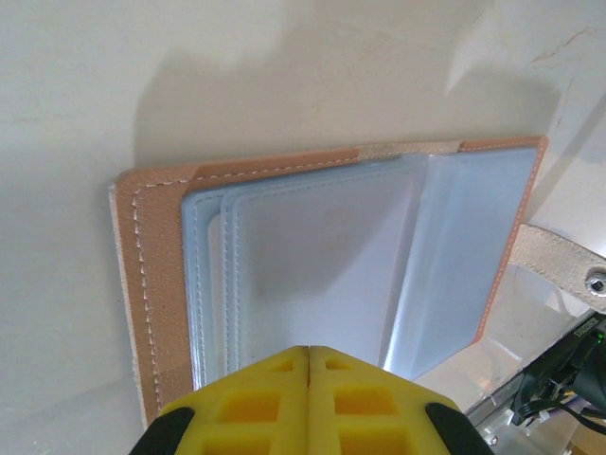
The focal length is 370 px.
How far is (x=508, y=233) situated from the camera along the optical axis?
15.8 cm

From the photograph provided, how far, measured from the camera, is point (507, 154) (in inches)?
5.20

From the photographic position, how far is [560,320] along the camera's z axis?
30.1cm

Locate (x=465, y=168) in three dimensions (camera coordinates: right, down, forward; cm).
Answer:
(5.2, -1.9, 12.0)

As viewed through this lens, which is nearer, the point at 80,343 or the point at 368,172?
the point at 80,343

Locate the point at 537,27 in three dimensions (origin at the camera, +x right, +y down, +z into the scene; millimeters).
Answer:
(78, -67, 123)

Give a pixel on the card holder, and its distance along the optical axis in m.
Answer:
(151, 283), 0.076 m

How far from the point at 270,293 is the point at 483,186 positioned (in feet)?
0.28

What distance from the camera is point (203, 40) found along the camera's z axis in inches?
2.63

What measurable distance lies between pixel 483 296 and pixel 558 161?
2.92 inches

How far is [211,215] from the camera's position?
0.250 feet

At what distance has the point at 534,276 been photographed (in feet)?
0.72

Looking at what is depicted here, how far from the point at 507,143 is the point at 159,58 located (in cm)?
12.6

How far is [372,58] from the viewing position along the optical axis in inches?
3.54

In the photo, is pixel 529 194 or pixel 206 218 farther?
pixel 529 194

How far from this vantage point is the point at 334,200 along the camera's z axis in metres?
0.09

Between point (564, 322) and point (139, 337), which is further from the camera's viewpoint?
point (564, 322)

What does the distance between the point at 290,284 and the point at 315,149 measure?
0.113ft
